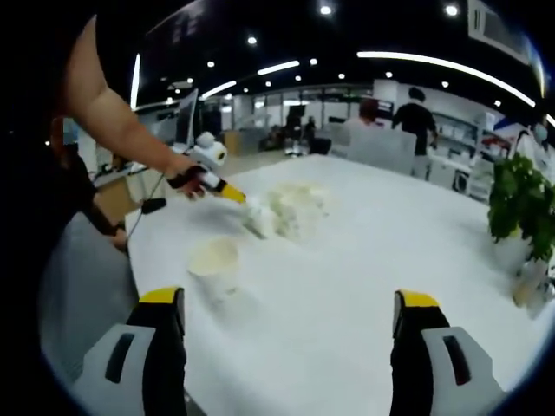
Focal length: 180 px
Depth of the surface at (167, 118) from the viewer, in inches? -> 176.1 in
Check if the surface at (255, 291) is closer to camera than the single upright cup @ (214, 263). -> no
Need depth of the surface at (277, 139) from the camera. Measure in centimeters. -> 554.1 cm
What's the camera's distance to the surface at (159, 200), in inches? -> 20.6 in
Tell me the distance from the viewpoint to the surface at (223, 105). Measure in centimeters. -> 501.7 cm
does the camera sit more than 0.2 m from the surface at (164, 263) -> yes
